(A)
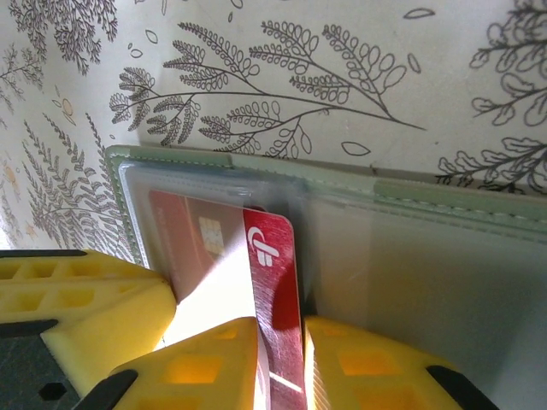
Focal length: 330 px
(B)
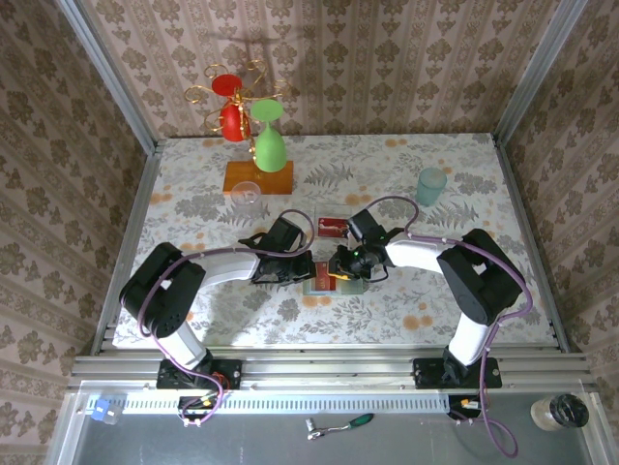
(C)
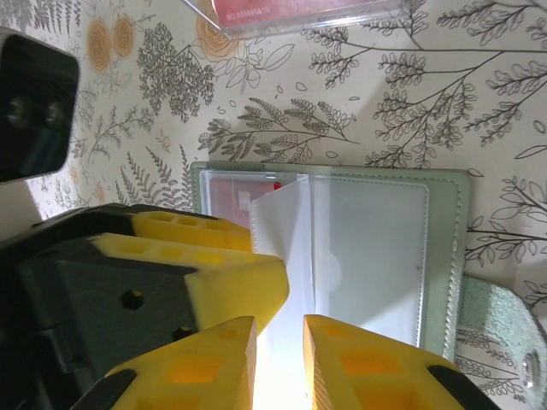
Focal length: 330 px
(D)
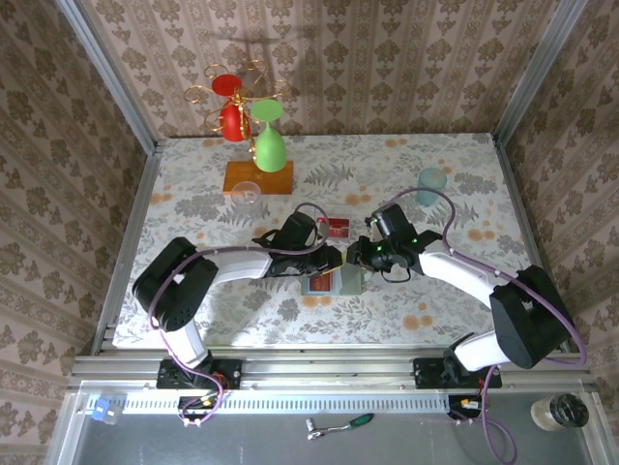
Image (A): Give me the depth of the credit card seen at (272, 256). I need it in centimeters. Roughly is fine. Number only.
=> 8
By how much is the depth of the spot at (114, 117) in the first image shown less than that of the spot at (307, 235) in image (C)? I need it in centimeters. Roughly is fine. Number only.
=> 4
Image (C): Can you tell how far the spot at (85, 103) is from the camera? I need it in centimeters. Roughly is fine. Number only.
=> 31
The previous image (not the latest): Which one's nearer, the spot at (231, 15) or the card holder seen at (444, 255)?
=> card holder seen at (444, 255)
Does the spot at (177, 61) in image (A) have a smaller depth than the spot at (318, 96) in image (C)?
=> yes
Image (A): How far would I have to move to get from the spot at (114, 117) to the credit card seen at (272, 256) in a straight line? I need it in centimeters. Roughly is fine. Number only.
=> 9
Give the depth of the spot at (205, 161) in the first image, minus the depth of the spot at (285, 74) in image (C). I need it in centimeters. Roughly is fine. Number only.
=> -7
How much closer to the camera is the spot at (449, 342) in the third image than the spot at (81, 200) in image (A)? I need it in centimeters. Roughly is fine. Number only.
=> 4
